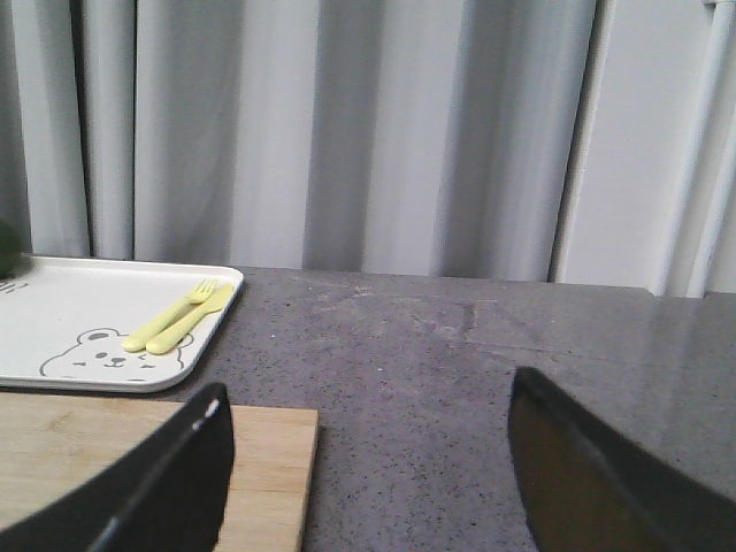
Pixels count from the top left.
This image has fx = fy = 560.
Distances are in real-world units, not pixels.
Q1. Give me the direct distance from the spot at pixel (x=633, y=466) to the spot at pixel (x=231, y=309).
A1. ~56.4 centimeters.

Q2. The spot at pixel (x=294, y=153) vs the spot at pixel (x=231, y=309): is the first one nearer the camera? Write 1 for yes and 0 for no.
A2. 0

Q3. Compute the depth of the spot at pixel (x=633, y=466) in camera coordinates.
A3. ~7.7 centimeters.

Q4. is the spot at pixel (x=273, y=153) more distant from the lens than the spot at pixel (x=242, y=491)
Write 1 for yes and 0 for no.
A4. 1

